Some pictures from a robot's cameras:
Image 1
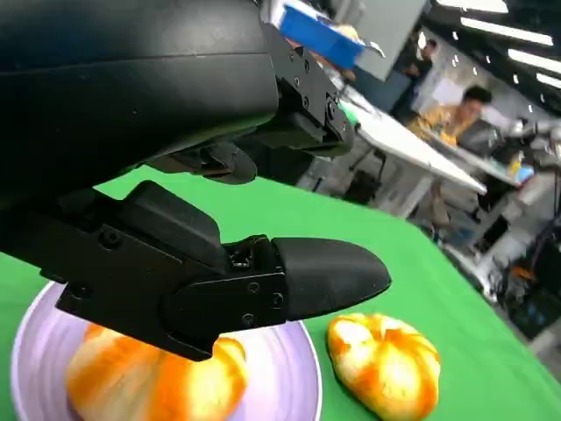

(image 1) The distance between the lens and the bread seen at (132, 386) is 17.3 centimetres.
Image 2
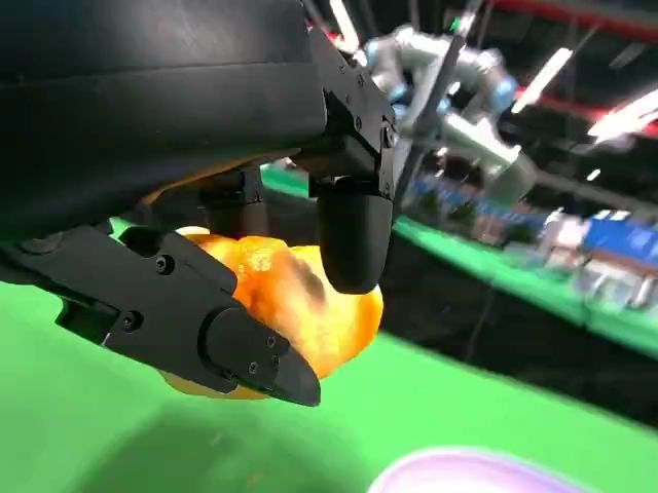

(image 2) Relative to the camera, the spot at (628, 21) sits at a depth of 374.2 centimetres.
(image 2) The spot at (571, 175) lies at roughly 545.4 centimetres from the camera.
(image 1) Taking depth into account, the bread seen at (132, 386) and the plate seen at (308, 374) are 13.5 centimetres apart.
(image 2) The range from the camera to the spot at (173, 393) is 22.4 centimetres.
